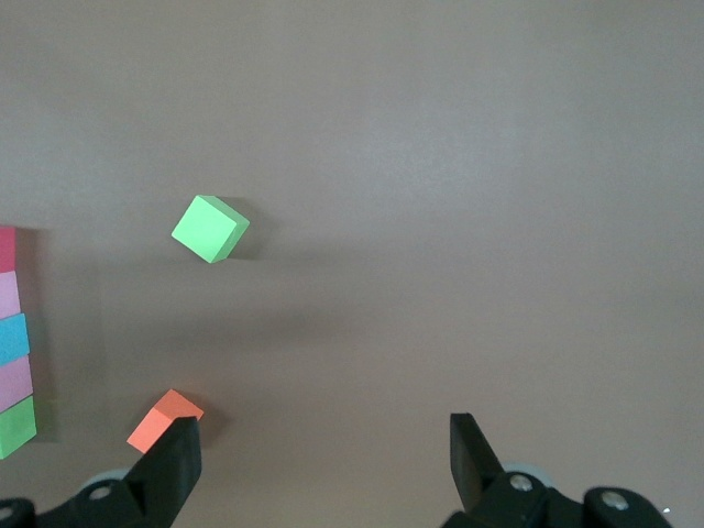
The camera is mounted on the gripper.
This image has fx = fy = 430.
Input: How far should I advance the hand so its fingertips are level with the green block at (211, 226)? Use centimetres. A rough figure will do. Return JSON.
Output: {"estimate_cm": 36}
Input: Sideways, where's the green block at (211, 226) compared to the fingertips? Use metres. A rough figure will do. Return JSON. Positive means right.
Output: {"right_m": -0.16}
